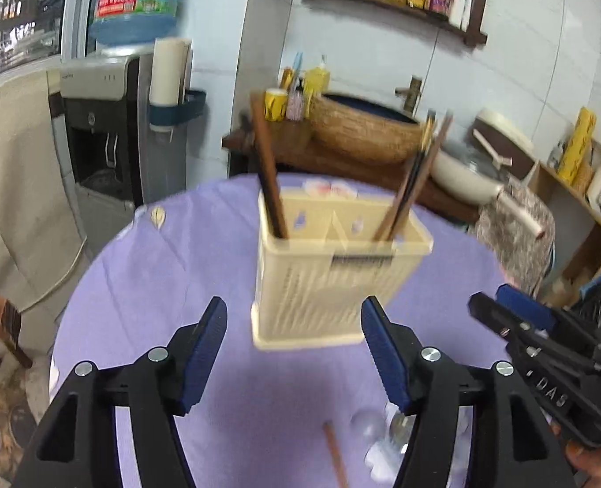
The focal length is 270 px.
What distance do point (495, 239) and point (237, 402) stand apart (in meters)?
0.822

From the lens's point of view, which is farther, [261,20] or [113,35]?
[261,20]

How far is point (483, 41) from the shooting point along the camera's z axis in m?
0.641

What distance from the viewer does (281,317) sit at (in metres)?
0.240

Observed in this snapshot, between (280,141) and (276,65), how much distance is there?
0.436 metres

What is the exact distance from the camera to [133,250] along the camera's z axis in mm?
329

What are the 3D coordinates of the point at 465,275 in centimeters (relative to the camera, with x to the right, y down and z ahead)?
(30.2, 6.1, 43.0)

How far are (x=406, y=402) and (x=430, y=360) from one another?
0.052ft

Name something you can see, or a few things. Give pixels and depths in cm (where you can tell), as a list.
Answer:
- cream plastic utensil holder (328,272): 20.2 cm
- loose chopstick (339,470)
- water dispenser (116,121)

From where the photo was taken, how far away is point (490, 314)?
0.451ft

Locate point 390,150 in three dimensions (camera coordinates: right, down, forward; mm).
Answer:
(250, -256, 687)

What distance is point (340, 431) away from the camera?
0.219 m

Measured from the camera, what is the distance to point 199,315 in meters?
0.289

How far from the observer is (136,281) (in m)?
0.297

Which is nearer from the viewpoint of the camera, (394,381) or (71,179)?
(394,381)

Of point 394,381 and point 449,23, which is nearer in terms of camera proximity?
point 394,381

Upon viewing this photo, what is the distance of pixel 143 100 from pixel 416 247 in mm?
672

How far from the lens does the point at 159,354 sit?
0.072 m
